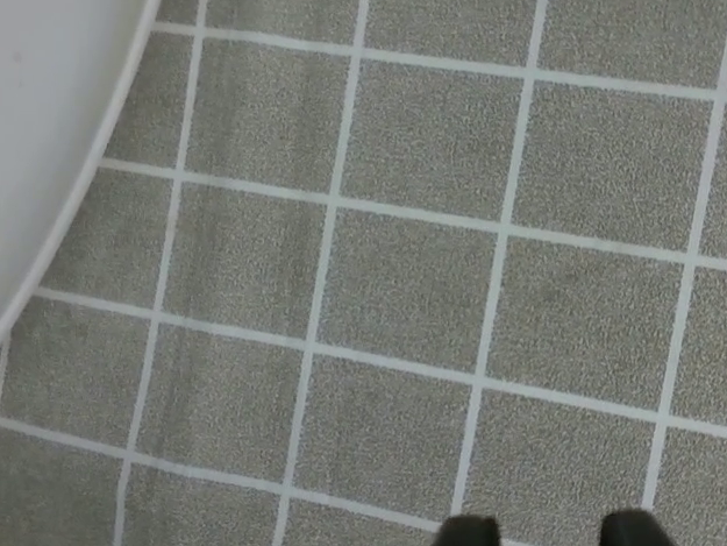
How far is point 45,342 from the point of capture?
32.4 cm

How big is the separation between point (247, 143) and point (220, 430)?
0.080 m

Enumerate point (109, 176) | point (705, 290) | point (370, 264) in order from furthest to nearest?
point (109, 176)
point (370, 264)
point (705, 290)

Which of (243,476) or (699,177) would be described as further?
(243,476)

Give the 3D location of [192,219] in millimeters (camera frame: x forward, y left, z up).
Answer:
(307, 47, 15)

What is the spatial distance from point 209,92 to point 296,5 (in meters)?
0.035

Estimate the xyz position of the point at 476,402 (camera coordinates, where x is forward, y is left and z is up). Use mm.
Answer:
(273, -29, -34)

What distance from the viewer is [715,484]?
9.75 inches

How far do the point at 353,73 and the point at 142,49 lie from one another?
5.6 cm

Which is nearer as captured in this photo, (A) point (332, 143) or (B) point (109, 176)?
(A) point (332, 143)

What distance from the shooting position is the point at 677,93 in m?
0.255

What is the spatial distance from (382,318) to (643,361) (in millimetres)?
71

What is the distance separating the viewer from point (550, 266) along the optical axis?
26.6cm

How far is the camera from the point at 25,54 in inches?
12.79

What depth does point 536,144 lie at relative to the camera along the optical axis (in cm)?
26.9

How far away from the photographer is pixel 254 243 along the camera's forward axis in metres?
0.299

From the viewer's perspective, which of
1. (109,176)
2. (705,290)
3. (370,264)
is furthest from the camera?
(109,176)

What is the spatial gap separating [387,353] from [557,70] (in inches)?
3.39

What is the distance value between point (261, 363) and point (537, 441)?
0.266ft

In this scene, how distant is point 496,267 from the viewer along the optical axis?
27.2 cm

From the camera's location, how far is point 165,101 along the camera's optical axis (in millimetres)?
311

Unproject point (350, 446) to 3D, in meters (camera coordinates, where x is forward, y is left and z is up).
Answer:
(0.286, 0.003, -0.047)

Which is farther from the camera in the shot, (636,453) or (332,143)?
(332,143)
